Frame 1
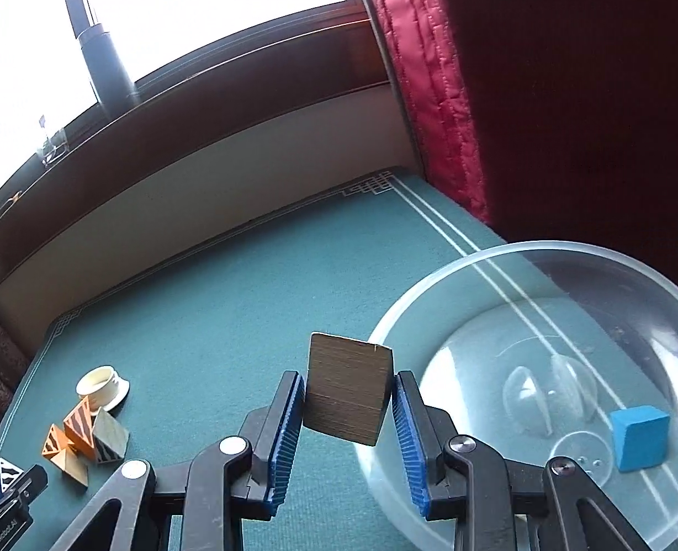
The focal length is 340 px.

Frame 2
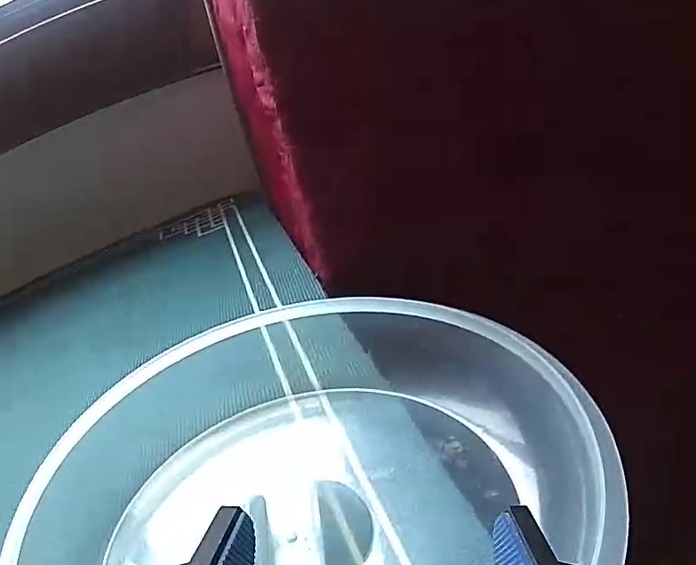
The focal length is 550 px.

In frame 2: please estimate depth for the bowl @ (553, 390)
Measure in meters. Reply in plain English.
The camera depth at the bowl @ (553, 390) is 0.181 metres.
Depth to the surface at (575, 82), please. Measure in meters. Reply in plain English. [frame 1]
From the lens, the surface at (575, 82) is about 0.236 metres away.
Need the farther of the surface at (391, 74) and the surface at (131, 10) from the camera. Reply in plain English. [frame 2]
Between the surface at (131, 10) and the surface at (391, 74), the one that lies farther from the camera is the surface at (131, 10).
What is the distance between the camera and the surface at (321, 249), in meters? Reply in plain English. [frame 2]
The surface at (321, 249) appears at a camera distance of 0.361 metres.
